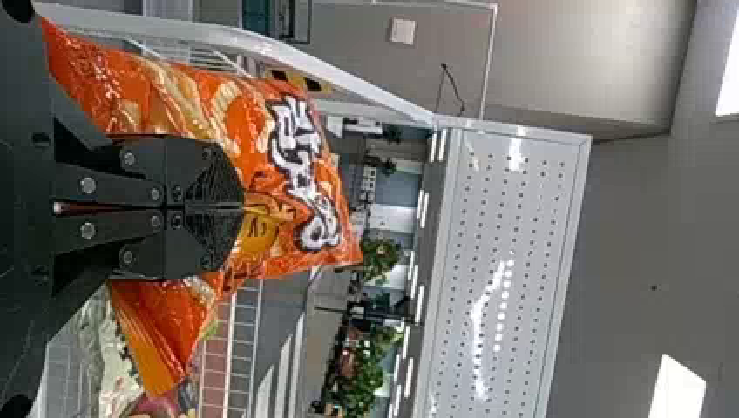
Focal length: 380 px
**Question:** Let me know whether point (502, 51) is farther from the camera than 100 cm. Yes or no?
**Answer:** Yes.

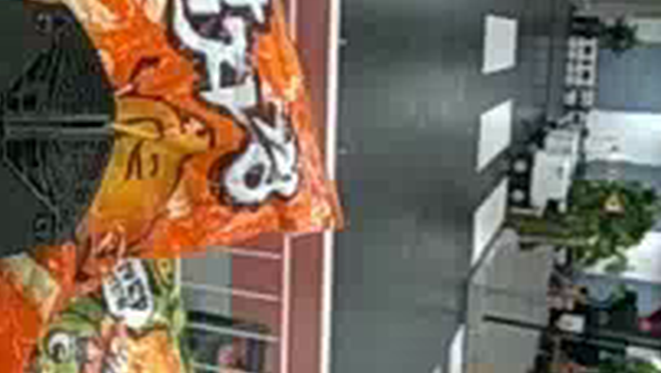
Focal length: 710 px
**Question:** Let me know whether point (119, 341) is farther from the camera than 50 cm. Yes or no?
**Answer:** No.

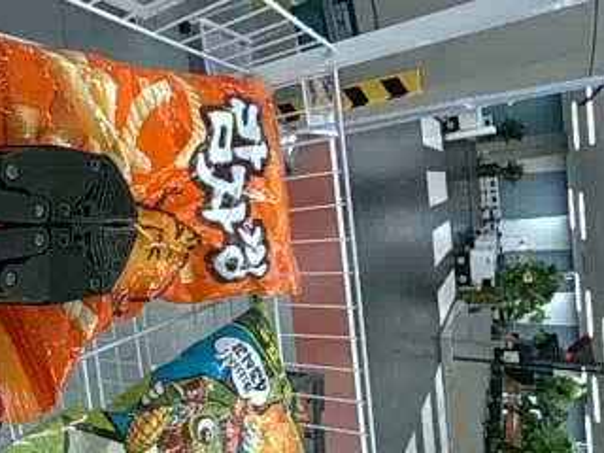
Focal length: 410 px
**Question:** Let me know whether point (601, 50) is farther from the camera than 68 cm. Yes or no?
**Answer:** Yes.

